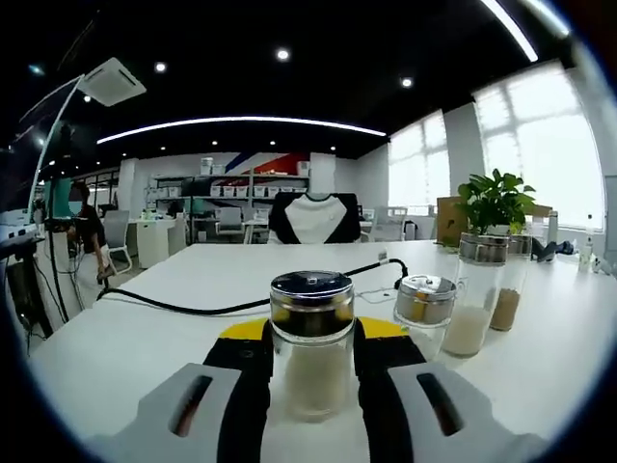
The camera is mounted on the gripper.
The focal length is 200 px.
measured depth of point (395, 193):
3.9 meters
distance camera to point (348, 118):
3.8 meters
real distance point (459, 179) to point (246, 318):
3.0 meters
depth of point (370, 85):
2.6 meters
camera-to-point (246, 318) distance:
0.2 meters
